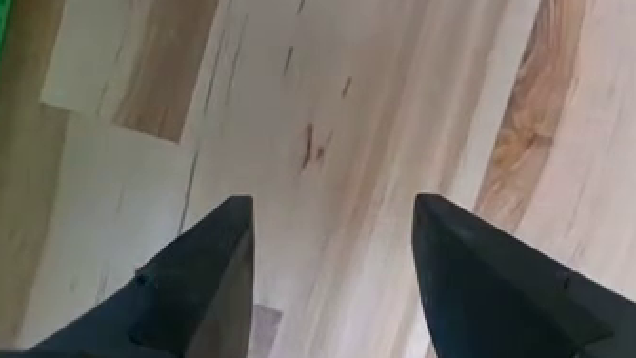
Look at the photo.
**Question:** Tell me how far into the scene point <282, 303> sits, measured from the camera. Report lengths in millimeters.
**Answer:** Looks like 193 millimeters.

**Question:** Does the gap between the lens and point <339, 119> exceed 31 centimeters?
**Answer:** No

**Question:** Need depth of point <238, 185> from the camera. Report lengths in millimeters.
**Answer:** Somewhere near 184 millimeters.

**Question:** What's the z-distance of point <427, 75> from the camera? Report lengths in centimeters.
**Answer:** Maybe 17.7 centimeters.

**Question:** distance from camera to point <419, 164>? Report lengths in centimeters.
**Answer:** Its depth is about 18.2 centimeters.

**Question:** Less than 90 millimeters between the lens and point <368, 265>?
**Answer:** No

